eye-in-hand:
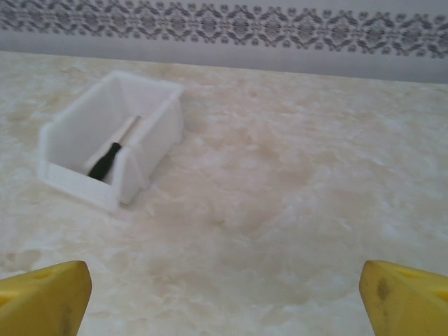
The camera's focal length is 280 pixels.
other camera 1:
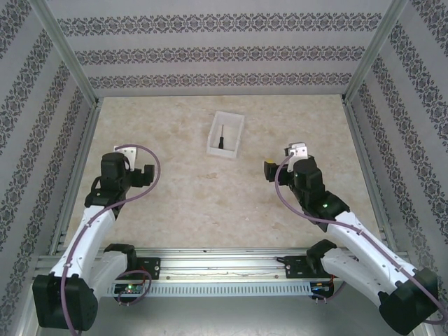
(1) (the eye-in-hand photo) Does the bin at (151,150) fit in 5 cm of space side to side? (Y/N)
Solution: N
